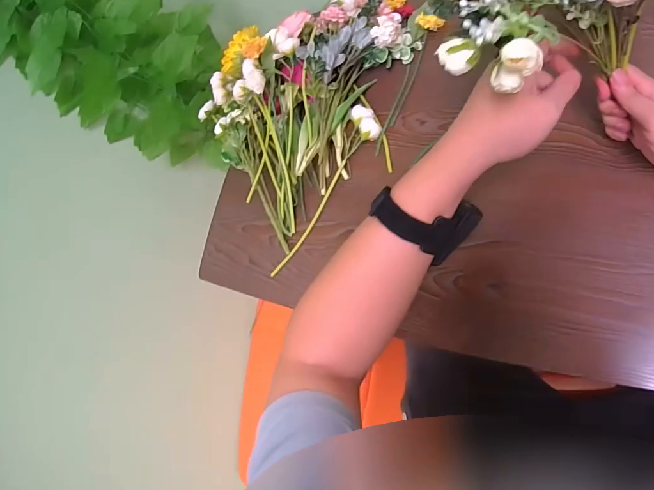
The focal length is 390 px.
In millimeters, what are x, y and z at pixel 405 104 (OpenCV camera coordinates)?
(103, -202, 534)

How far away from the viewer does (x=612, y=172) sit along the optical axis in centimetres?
34.7

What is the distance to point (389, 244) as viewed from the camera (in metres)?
0.32

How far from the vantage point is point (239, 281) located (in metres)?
0.66

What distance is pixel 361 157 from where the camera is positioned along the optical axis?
554 millimetres

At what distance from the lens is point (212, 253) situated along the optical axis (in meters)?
0.73

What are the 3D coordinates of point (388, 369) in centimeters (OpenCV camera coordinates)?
(13.8, 29.7, 90.4)

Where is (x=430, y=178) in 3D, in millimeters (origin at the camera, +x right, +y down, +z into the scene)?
(79, -53, 297)

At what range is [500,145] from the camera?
273 millimetres

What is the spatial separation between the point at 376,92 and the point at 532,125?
0.35m

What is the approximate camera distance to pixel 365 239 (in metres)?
0.33

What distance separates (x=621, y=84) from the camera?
265 millimetres

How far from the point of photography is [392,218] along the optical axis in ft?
1.05
